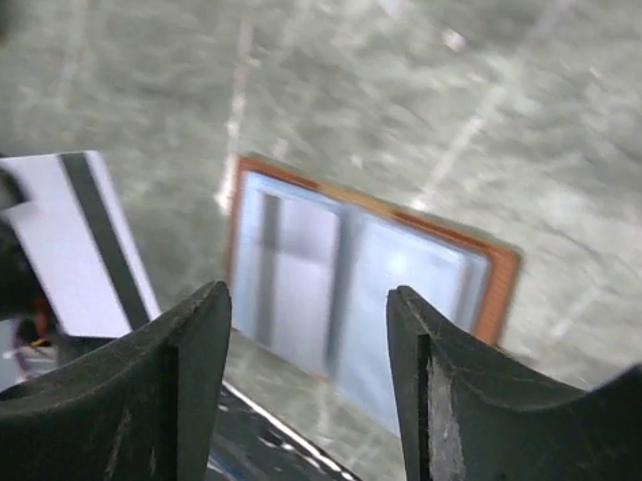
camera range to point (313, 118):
0.261 m
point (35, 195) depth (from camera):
0.204 m
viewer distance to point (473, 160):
0.214 m
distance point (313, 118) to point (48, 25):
0.270 m
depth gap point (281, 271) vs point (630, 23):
0.108 m
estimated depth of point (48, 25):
0.402 m
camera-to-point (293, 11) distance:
0.256 m
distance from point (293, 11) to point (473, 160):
0.117 m
